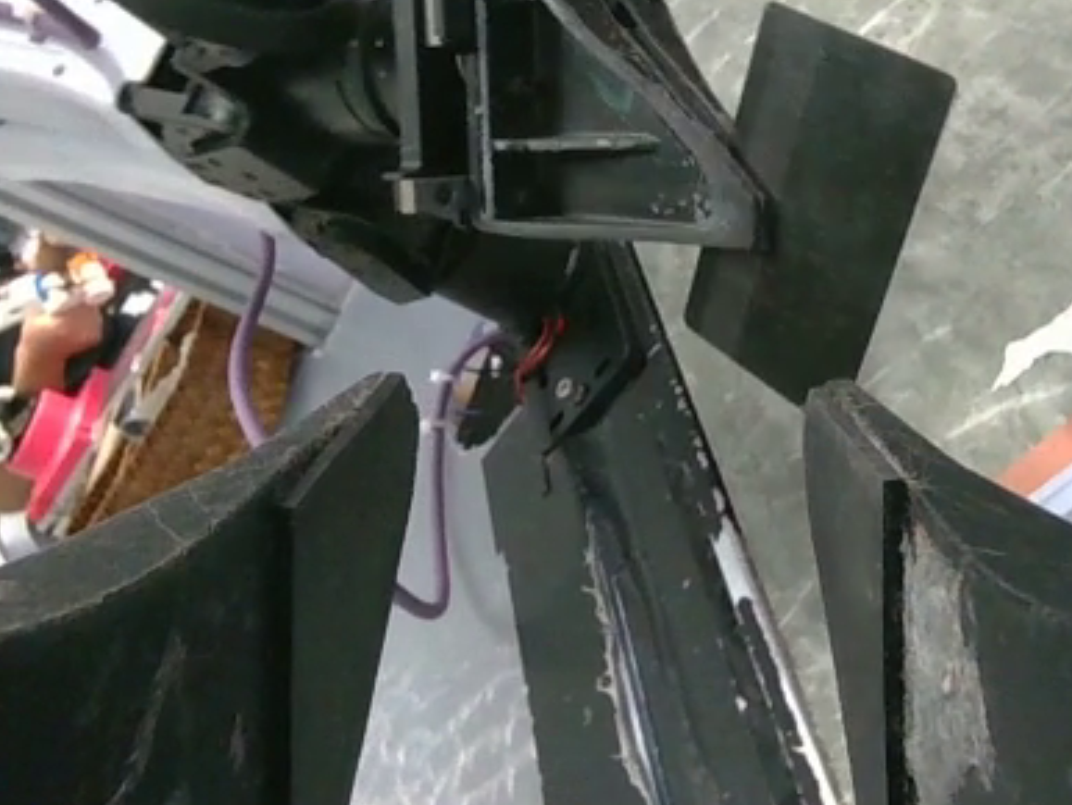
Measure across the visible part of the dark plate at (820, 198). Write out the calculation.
Real size ≈ 8.3 cm
Edges: (750, 372), (864, 39)
Apparent size = √((864 - 750)² + (372 - 39)²) = 352 px
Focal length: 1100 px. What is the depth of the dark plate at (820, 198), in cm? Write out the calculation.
Depth = focal length · real size / apparent size = 1100 · 8.3 / 352 = 25.9 cm
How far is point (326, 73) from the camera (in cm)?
35.1
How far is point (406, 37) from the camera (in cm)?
29.3
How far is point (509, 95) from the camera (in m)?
0.290
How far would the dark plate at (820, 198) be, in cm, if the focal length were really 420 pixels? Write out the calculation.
Depth = focal length · real size / apparent size = 420 · 8.3 / 352 = 9.9 cm
